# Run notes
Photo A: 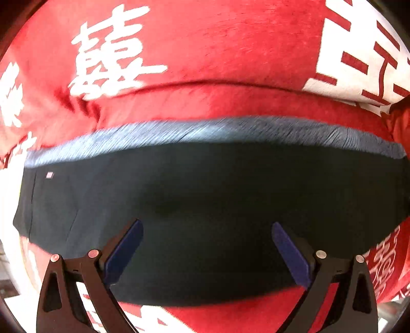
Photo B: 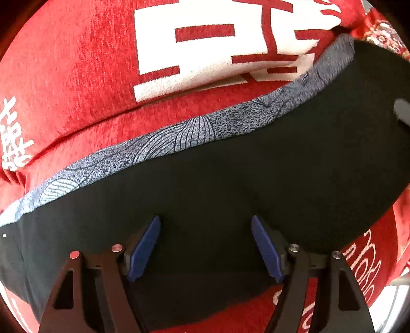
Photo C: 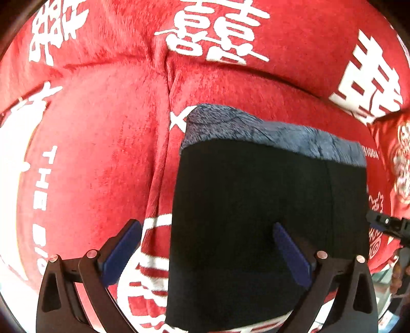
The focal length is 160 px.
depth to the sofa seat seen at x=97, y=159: 17 cm
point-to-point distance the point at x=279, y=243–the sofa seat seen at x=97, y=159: 22 cm
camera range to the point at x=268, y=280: 9 cm
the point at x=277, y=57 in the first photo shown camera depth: 14 cm
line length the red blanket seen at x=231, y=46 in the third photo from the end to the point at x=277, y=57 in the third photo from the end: 6 cm
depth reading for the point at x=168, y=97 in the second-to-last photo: 19 cm
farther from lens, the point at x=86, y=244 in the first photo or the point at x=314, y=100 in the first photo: the point at x=314, y=100 in the first photo
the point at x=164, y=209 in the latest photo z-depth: 18 cm
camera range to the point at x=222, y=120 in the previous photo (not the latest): 14 cm
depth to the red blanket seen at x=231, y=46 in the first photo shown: 14 cm
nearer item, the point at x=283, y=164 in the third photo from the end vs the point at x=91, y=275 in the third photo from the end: the point at x=91, y=275 in the third photo from the end
